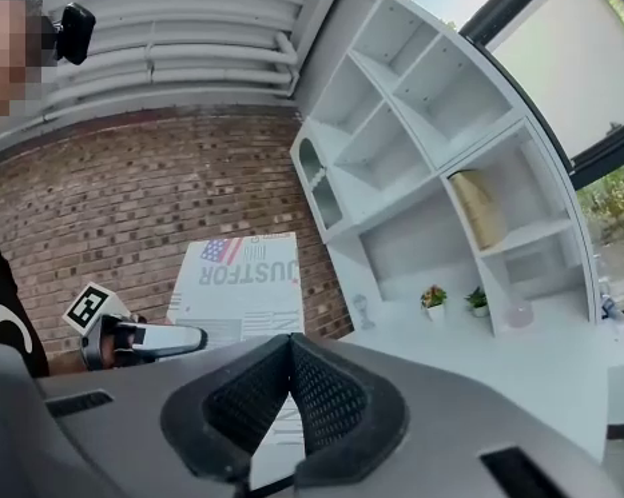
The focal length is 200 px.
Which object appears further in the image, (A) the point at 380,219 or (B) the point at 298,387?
(A) the point at 380,219

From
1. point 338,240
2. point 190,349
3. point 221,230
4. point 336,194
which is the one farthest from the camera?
point 338,240

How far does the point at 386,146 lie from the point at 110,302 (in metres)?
1.09

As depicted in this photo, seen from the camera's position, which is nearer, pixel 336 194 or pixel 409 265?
pixel 336 194

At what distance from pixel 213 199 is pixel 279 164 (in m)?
0.52

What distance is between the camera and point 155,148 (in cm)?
94.0

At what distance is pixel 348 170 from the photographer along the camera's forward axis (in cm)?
94.8

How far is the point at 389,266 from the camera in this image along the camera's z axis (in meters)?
1.15

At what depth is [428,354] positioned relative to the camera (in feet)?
2.61

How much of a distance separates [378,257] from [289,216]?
23.36 inches

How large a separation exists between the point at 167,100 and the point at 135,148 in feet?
1.58

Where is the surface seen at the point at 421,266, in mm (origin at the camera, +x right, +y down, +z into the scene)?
(552, 91, 970)

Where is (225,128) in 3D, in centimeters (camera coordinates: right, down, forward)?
(-59.4, -84.0, 118.8)

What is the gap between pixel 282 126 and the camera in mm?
1415

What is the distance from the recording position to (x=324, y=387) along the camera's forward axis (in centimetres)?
7.8

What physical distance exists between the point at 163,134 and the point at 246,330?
1.44 meters

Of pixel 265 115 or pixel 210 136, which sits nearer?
pixel 210 136

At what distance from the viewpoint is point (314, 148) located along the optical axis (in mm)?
1032

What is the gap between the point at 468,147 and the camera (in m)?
0.43

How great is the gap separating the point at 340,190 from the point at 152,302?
1027mm

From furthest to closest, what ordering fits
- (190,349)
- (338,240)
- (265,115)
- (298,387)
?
1. (265,115)
2. (338,240)
3. (190,349)
4. (298,387)

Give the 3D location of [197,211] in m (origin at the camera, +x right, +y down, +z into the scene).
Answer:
(-0.620, -0.199, 0.976)

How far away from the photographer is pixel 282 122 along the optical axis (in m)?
1.43
